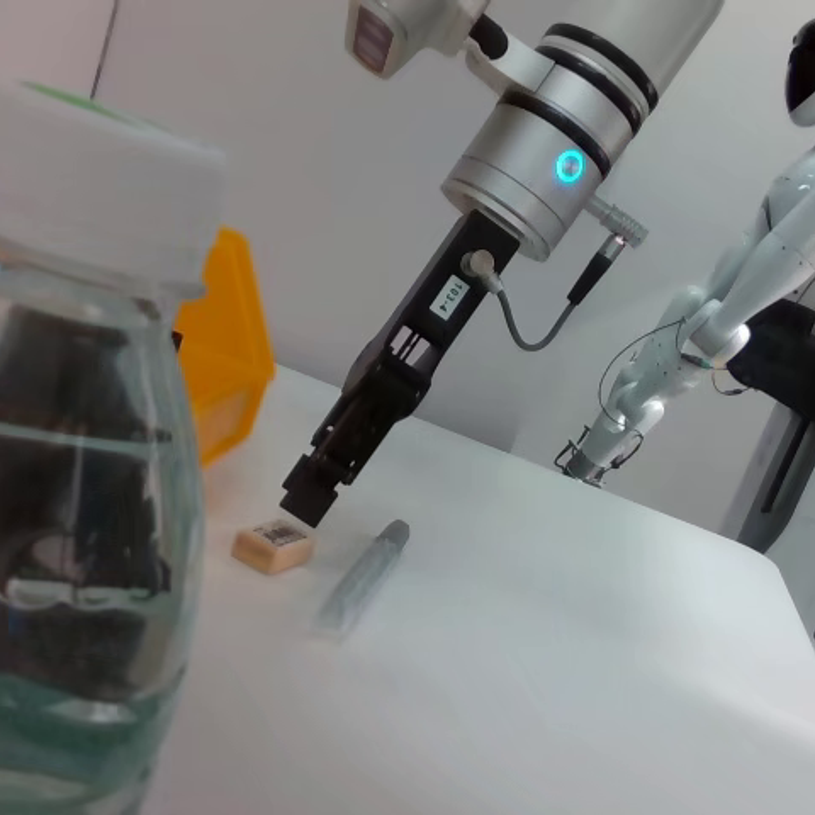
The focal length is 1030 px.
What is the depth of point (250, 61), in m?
0.785
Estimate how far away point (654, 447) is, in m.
2.406
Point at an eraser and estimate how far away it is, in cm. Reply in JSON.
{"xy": [270, 544], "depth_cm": 44.4}
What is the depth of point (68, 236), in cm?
12.3
